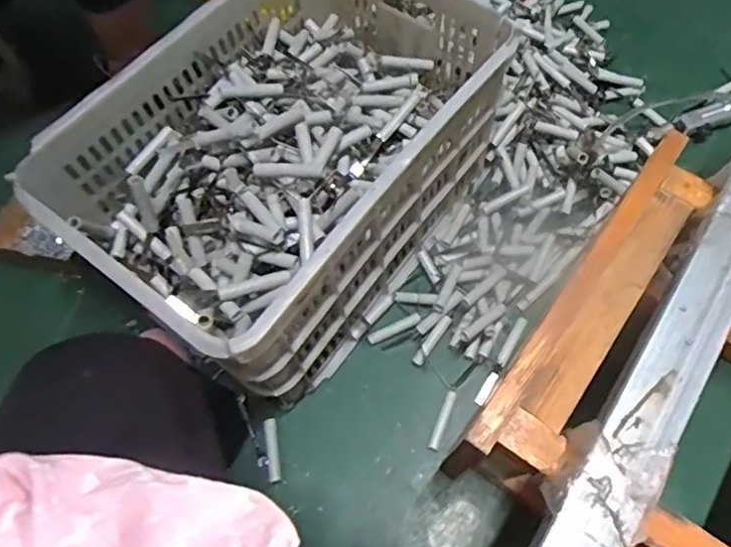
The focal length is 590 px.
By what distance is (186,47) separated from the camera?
74.9 cm

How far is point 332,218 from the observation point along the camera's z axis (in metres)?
0.643

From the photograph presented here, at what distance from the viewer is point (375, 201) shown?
600mm

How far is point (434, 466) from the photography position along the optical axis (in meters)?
0.756

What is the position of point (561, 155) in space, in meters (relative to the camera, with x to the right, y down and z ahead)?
(0.307, -0.184, 0.889)

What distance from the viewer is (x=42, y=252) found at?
0.948 meters

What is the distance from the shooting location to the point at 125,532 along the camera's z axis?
0.299m

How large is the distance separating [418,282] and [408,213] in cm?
14.0

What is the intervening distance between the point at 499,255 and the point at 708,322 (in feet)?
1.132

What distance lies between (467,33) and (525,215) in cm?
27.6

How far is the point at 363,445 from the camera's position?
779 millimetres

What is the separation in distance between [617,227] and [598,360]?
0.129 m

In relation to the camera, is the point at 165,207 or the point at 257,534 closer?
the point at 257,534

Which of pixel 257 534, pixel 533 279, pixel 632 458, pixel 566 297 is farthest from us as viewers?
pixel 533 279

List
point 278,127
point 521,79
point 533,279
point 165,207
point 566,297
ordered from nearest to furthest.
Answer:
point 566,297
point 278,127
point 165,207
point 533,279
point 521,79

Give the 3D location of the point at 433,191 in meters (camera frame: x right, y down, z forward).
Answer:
(0.094, -0.113, 0.795)

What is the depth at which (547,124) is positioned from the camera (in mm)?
874

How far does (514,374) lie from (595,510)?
11.7 centimetres

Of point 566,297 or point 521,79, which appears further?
point 521,79

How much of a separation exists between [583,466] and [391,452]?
353mm

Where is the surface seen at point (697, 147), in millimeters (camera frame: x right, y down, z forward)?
(566, -214, 954)

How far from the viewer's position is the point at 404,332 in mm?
820

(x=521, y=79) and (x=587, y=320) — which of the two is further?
(x=521, y=79)
